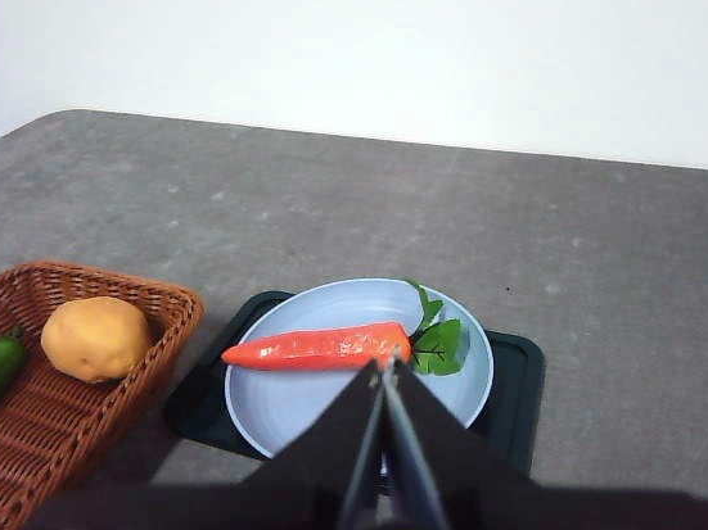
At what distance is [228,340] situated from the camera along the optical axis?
50.3 centimetres

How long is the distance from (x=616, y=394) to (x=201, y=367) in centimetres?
32.6

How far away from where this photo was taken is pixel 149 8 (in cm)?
83.9

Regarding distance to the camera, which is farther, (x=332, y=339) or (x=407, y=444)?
(x=332, y=339)

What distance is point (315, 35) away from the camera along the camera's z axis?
0.77 meters

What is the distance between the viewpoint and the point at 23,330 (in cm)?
50.5

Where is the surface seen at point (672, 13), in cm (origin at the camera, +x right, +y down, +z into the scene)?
(34.5, -27.3, 61.1)

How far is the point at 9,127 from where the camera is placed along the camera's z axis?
1.07m

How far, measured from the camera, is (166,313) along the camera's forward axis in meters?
0.47

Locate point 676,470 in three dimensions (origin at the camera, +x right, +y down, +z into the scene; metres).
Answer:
(0.213, 0.136, 0.375)

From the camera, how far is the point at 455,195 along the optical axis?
683mm

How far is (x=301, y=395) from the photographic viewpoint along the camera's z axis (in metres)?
0.44

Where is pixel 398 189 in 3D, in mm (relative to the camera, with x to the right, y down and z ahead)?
(55, -93, 707)

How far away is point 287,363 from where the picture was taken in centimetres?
43.1

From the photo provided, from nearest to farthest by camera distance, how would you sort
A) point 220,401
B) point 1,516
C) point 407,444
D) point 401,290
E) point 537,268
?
point 407,444
point 1,516
point 220,401
point 401,290
point 537,268

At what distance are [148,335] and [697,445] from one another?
0.40 meters

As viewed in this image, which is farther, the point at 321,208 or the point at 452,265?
the point at 321,208

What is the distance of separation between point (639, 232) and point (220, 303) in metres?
0.43

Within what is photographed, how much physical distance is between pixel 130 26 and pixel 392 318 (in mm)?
652

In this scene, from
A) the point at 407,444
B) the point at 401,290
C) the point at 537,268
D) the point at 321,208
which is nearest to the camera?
the point at 407,444

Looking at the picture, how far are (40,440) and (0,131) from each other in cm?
86.1

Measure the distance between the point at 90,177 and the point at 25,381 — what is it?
388 millimetres

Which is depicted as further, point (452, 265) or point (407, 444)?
point (452, 265)
